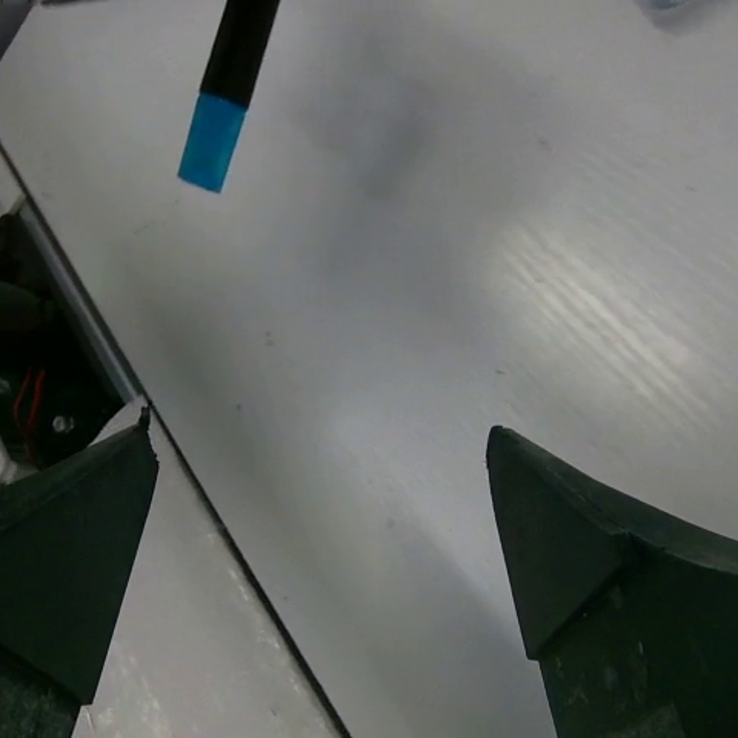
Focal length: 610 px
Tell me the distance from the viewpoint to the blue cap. 22.2 centimeters.
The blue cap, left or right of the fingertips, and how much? Left: 4.1 centimeters.
